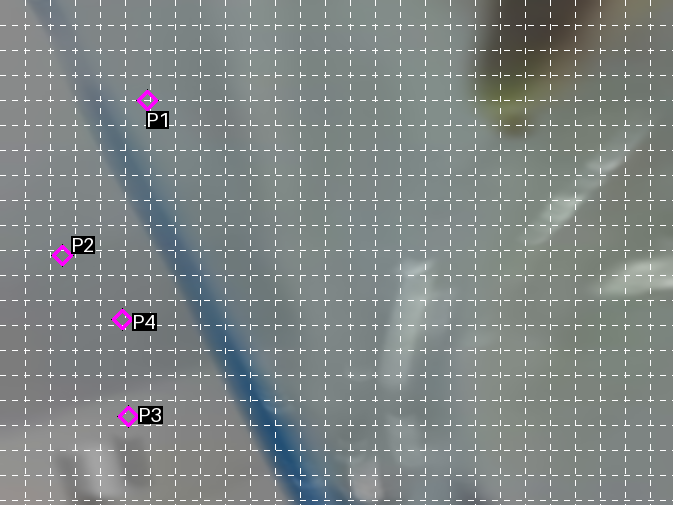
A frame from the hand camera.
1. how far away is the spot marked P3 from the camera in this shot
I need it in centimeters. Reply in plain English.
The spot marked P3 lies at roughly 48.5 centimeters from the camera.
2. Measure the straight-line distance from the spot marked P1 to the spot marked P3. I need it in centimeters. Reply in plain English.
The direct distance between the spot marked P1 and the spot marked P3 works out to 18.3 centimeters.
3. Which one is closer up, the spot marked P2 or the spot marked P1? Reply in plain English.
Comparing how far the spot marked P2 and the spot marked P1 are from the camera, the nearer is the spot marked P1.
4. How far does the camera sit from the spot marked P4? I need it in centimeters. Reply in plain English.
By my estimate, the spot marked P4 is 46.2 centimeters from the camera.
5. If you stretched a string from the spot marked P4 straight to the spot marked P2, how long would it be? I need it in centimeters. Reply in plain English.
A straight line from the spot marked P4 to the spot marked P2 would be 4.0 centimeters long.
